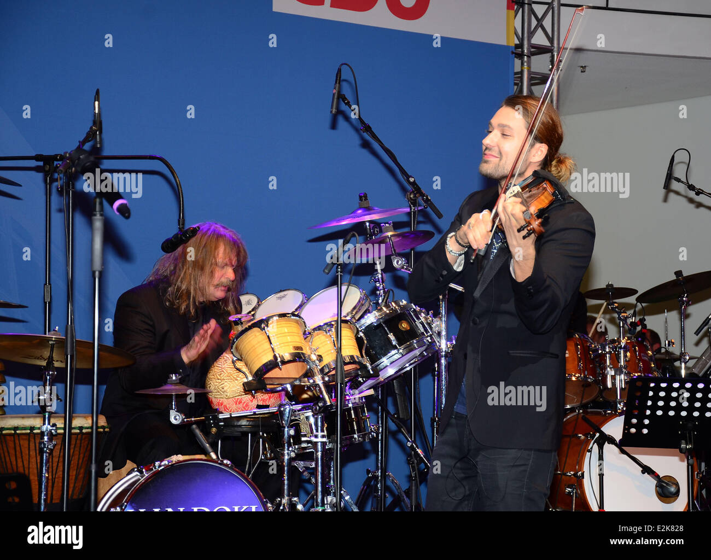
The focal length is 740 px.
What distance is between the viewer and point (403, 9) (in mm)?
5539

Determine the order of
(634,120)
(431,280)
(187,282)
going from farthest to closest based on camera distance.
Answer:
(634,120)
(187,282)
(431,280)

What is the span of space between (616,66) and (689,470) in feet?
16.3

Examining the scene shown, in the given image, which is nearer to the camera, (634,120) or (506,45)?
(506,45)

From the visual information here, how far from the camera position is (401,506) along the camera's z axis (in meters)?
5.23

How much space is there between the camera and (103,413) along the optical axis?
3979mm

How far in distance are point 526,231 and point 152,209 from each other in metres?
3.07

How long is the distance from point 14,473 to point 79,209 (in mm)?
1876

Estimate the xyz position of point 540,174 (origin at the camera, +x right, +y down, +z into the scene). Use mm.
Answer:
(646, -370, 2574)

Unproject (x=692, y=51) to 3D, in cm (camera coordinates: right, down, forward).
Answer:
(324, -220, 707)

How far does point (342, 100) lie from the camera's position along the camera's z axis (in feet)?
15.6

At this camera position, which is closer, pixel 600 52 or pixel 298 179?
pixel 298 179

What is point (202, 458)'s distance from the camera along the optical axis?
3.20 metres

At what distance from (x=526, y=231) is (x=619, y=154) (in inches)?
277

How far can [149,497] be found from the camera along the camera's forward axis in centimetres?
311

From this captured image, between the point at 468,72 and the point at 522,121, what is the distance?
312 cm

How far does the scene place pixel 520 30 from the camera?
606 centimetres

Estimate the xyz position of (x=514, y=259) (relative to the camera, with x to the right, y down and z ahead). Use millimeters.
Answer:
(510, -66, 2355)

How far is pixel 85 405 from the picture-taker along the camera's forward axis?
14.8 ft

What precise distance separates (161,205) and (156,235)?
20cm

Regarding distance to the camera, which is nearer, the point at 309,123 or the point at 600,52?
the point at 309,123

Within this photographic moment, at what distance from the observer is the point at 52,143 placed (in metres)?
4.53

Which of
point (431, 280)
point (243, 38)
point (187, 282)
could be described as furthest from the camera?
point (243, 38)
